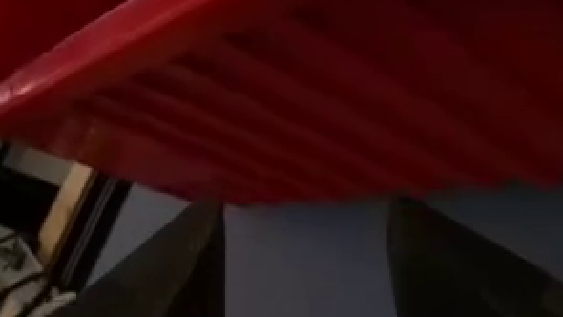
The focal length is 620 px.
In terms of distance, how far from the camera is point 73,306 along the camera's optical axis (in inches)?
2.60

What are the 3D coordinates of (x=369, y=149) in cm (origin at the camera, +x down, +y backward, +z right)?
(-0.4, -28.4, 3.9)

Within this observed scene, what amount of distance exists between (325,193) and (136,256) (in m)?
0.32

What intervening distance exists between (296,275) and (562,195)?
0.18 metres

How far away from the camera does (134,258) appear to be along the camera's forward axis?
0.258 feet

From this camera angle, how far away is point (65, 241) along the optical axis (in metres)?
0.69

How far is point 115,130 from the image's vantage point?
0.30 m

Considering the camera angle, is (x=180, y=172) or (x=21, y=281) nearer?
(x=180, y=172)

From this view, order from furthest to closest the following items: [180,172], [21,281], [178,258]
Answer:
[21,281] > [180,172] > [178,258]

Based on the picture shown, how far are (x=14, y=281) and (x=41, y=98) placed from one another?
53.5 centimetres

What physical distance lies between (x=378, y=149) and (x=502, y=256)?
198mm

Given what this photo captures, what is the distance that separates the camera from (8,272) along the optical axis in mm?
725

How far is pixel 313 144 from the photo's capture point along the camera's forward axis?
286mm

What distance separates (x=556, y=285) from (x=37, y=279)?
678mm

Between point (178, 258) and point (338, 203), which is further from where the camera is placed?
point (338, 203)

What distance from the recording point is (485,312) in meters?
0.07

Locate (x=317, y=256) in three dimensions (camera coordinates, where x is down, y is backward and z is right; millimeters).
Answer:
(64, -418, 23)

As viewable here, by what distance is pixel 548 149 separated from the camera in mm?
253

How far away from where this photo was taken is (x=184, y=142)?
0.30m

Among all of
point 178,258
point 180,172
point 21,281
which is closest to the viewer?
point 178,258

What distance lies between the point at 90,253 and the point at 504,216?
44.6cm

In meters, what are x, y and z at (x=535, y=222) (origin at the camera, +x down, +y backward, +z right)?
(0.031, -0.321, 0.127)
